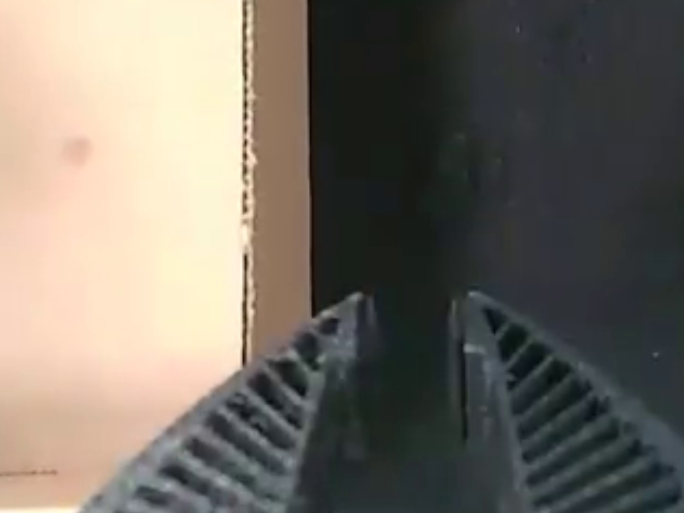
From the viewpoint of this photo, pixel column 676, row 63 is 19.5 centimetres away.
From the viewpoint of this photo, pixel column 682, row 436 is 18.6 centimetres away.
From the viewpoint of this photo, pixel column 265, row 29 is 17.1 centimetres away.
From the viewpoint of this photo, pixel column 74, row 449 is 20.6 centimetres away.
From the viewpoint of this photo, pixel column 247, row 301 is 15.1 centimetres away.
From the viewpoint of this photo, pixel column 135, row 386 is 20.5 centimetres away.
